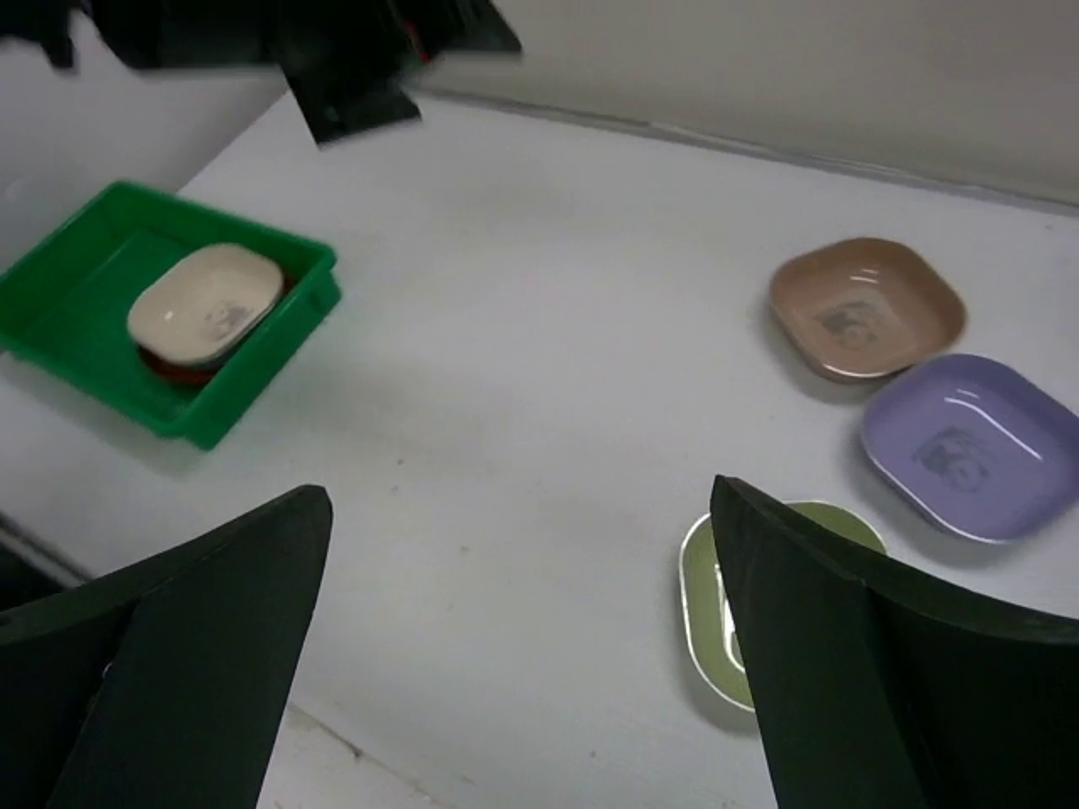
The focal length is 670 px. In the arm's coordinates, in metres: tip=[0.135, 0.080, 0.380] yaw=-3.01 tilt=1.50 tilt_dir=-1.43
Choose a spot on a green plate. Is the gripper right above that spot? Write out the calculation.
Green plate: pixel (705, 610)
Going straight down, the gripper lands at: (621, 753)
Offset right in the image ≈ 0.067 m
Offset up in the image ≈ 0.089 m
Image right, in the arm's axes = (cos(yaw), sin(yaw)) = (cos(-3.01), sin(-3.01)) = (-0.991, -0.131)
Image up, in the arm's axes = (-sin(yaw), cos(yaw)) = (0.131, -0.991)
Move = offset right × image right + offset up × image up = 0.067 × (-0.991, -0.131) + 0.089 × (0.131, -0.991) = (-0.055, -0.097) m
Target = tip + move = (0.135, 0.080) + (-0.055, -0.097) = (0.080, -0.017) m
Distance to move = √((-0.055)² + (-0.097)²) = 0.112 m
Lined up (within 0.02 m)? 0.112 ≥ 0.02, so no
